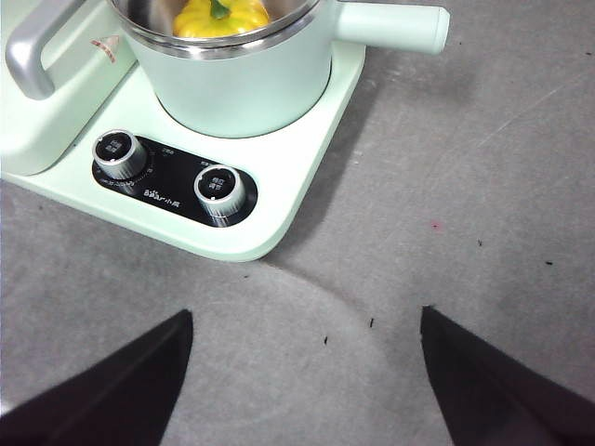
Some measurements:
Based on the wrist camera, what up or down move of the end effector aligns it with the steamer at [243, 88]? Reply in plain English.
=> Looking through the wrist camera, the vertical separation between the gripper's forward line and the steamer at [243, 88] is 5.3 cm up.
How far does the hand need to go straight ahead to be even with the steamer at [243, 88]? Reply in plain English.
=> In the gripper's forward direction, the gap from the tips to the steamer at [243, 88] measures 19.8 cm.
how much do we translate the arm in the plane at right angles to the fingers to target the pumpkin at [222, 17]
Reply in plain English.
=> Depth aside, aligning with the pumpkin at [222, 17] needs a move of 6.3 cm to the left and 10.1 cm up.
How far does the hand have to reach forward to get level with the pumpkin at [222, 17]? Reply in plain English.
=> The approach-axis offset between the TCP and the pumpkin at [222, 17] is 25.0 cm.
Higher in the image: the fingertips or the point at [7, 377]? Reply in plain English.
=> The fingertips are higher in the image.
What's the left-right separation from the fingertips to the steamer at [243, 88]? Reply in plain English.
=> Lining my fingers up with the steamer at [243, 88] takes a sideways move of 4.3 cm to the left.
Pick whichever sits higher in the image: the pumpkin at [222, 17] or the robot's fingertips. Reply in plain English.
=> The pumpkin at [222, 17] is higher in the image.
